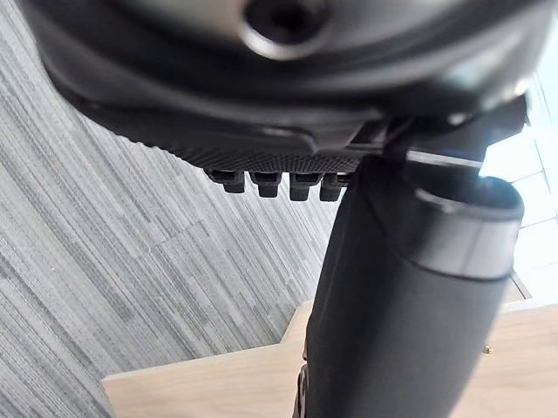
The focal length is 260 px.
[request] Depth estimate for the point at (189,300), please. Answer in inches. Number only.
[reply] 31.6
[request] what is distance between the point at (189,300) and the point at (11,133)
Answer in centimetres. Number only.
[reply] 58.9
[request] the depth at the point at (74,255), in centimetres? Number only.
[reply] 60.2
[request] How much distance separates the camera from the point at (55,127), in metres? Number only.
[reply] 0.648
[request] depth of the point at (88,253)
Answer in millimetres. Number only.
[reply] 626
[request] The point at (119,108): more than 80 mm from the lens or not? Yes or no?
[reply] no
